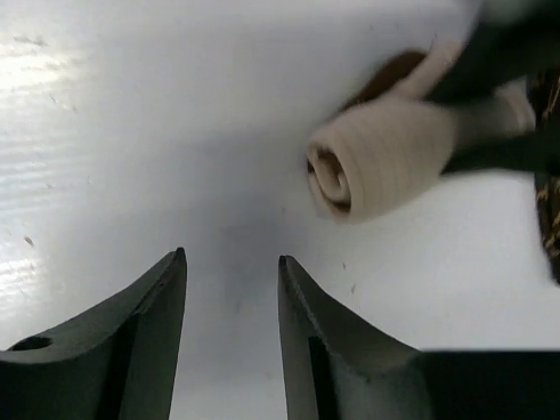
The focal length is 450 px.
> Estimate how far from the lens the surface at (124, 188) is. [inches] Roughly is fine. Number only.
7
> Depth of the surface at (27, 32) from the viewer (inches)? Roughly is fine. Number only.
6
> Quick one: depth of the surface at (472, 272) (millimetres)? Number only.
249
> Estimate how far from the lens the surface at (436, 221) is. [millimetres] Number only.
235
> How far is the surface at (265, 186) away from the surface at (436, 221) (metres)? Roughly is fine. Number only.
0.09
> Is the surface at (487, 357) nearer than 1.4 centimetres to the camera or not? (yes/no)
No
